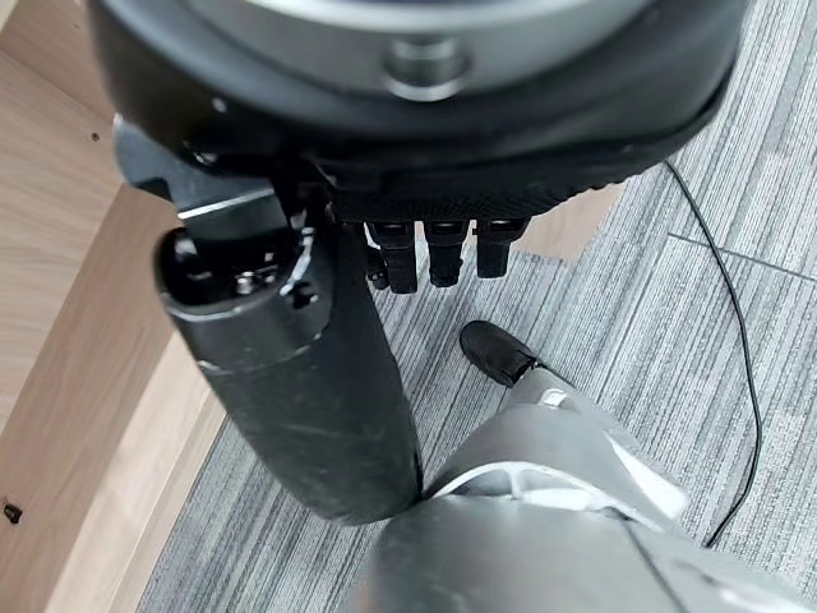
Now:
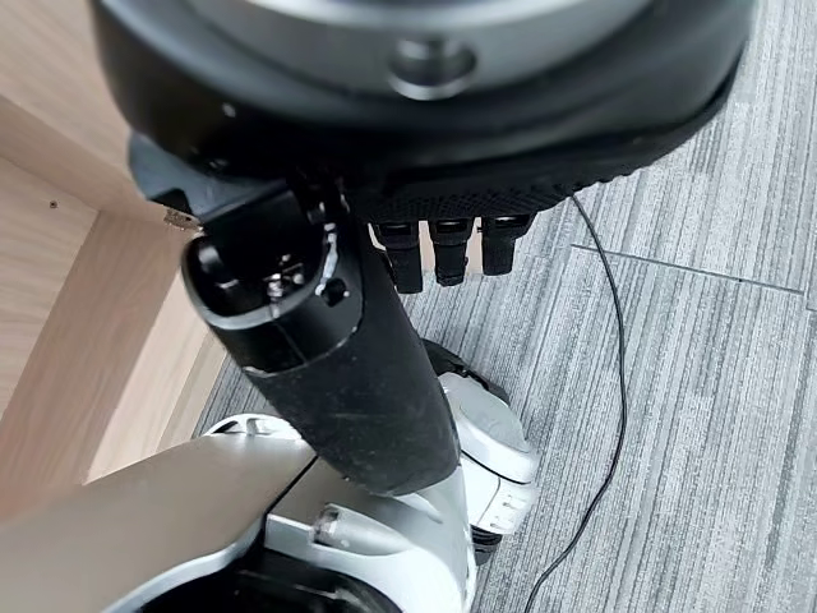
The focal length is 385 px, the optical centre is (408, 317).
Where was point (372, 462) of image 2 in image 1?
on the gripper
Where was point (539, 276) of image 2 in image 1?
[627, 265]
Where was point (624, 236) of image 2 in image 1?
[730, 230]
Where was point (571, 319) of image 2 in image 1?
[658, 317]
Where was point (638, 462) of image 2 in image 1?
[714, 479]
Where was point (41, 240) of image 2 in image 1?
[80, 175]
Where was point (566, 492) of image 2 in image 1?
hidden
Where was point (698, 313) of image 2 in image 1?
[802, 325]
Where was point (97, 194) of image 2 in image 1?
hidden
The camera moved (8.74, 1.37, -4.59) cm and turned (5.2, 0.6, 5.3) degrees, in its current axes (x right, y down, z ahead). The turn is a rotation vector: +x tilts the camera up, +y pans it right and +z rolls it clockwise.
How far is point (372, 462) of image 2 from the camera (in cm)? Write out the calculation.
Same point in image 1: it moves with the camera, so can't triangulate
Depth: about 8.1 cm
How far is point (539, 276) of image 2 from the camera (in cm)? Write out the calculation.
Same point in image 1: (627, 265)
Lens distortion: small
Without the rotation = (627, 265) rotated by (-5.2, -0.6, -5.3) degrees = (615, 281)
Disparity in x = 615 - 539 = 76 px
Pixels from centre = 615 - 408 = 207 px
Depth = (focal length * move right - pixels from centre * move ahead) / disparity = (385 * 8.74 - 207 * (-4.59)) / 76 = (3364.9 - (-950.13)) / 76 = 4315.03 / 76 = 56.8 cm
